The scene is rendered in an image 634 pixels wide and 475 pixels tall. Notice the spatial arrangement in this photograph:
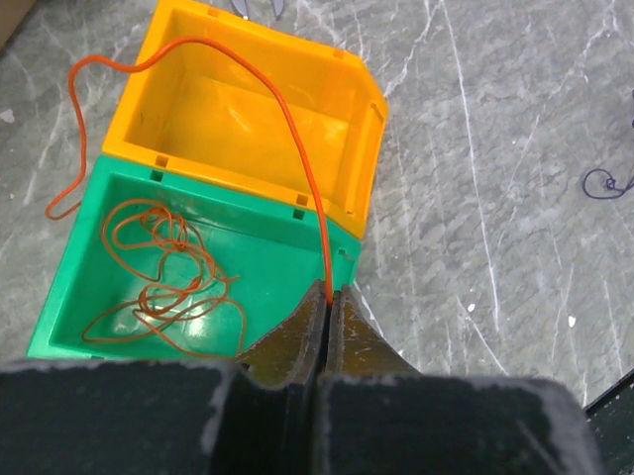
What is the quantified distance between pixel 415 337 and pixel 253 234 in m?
0.161

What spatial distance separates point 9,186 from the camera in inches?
12.88

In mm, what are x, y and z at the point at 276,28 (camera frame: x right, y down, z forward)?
(-35, -188, 387)

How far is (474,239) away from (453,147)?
90 millimetres

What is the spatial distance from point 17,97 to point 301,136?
0.706 ft

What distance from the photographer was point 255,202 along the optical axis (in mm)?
275

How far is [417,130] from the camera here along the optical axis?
0.393 meters

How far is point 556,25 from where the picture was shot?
0.448 m

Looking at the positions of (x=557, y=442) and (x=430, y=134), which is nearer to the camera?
(x=557, y=442)

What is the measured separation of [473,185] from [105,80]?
1.070ft

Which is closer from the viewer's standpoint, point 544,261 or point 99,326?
point 99,326

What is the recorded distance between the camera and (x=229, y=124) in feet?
1.181

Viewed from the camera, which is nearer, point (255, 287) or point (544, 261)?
point (255, 287)

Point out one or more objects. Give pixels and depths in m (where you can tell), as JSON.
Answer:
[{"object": "single orange wire", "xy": [291, 123]}, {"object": "yellow bin", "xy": [241, 119], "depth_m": 0.363}, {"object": "green bin", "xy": [82, 267], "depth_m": 0.254}]

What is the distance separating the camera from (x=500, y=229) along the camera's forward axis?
39.0cm

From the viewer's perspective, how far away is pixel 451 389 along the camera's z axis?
0.032m

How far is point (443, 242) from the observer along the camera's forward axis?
0.377m

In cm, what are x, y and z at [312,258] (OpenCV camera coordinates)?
(-0.3, 1.7, 35.2)
